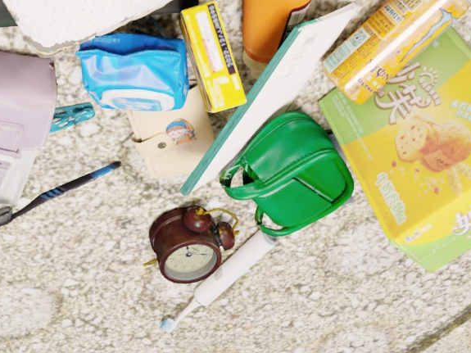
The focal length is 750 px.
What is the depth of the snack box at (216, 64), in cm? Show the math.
Edges: (197, 5), (228, 109)
Actual size across the view ~ 9.6 cm
Size in pixels = sqrt((228 - 197)**2 + (109 - 5)**2) = 109 px
Depth = focal length * actual size / size in pixels = 750 * 9.6 / 109 = 66.1 cm
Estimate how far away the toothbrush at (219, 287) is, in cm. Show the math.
Edges: (166, 331), (269, 235)
Actual size across the view ~ 18.2 cm
Size in pixels = sqrt((269 - 166)**2 + (331 - 235)**2) = 141 px
Depth = focal length * actual size / size in pixels = 750 * 18.2 / 141 = 96.8 cm
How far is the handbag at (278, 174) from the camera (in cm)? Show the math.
Edges: (254, 219), (333, 144)
Actual size across the view ~ 11.4 cm
Size in pixels = sqrt((333 - 254)**2 + (219 - 144)**2) = 109 px
Depth = focal length * actual size / size in pixels = 750 * 11.4 / 109 = 78.4 cm
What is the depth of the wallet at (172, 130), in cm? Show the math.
Edges: (133, 145), (209, 116)
Actual size across the view ~ 8.6 cm
Size in pixels = sqrt((209 - 133)**2 + (145 - 116)**2) = 81 px
Depth = focal length * actual size / size in pixels = 750 * 8.6 / 81 = 79.6 cm
